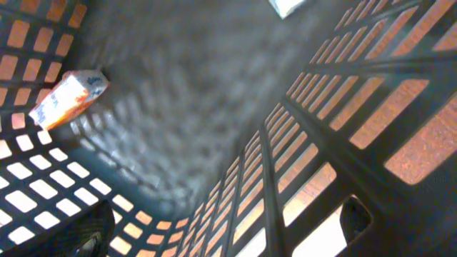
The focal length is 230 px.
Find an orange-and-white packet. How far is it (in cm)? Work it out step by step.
Location: (68, 99)
Edge pixels: (38, 125), (97, 71)
Size in the image = √((97 − 38)² + (125 − 71)²) = 80 px
True size ≈ 8.9 cm
Distance = focal length × true size / size in the image = 230 × 8.9 / 80 = 25.6 cm
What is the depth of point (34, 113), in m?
0.258
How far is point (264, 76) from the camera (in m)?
0.253
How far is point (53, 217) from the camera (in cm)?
22.7
